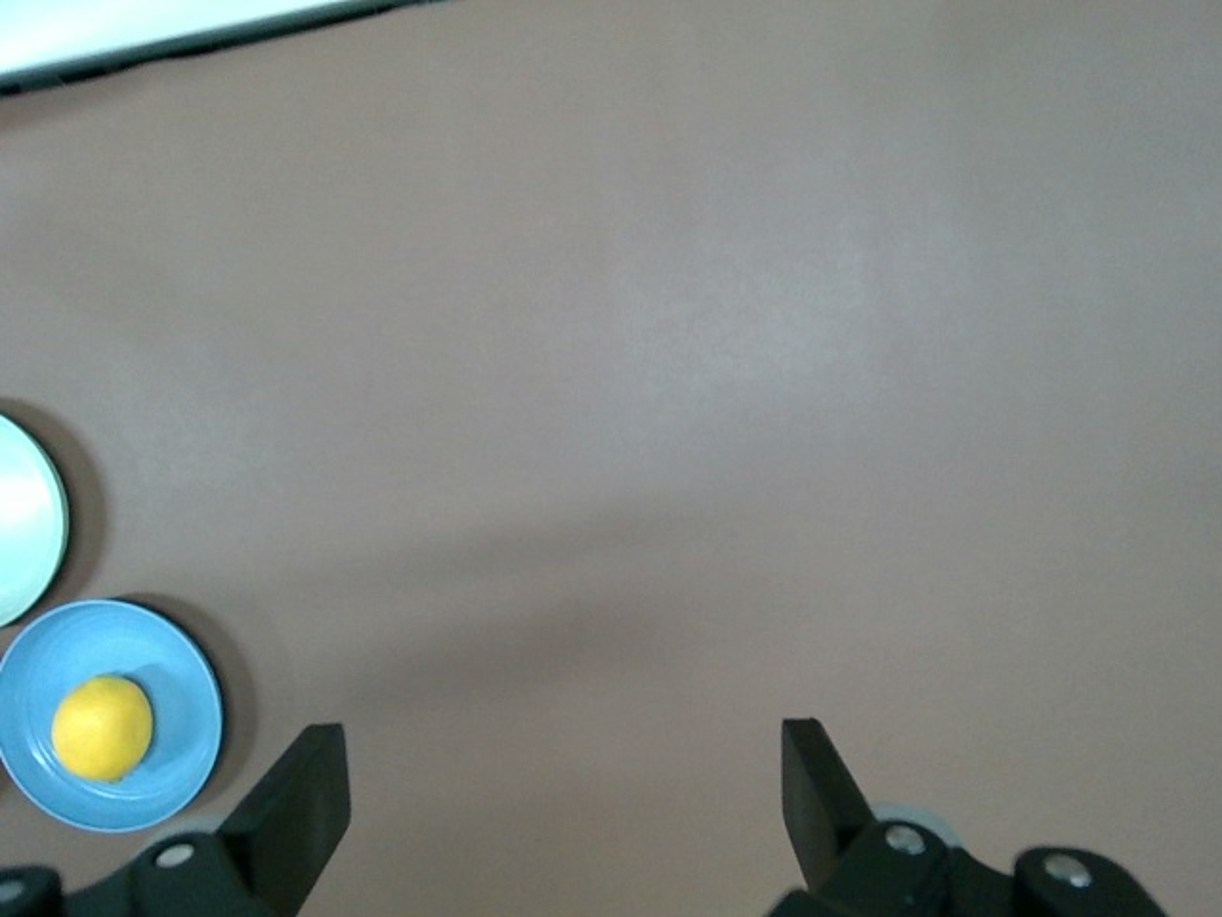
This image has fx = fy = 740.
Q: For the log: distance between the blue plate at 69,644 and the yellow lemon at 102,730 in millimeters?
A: 96 millimeters
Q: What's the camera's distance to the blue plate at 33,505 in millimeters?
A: 623 millimeters
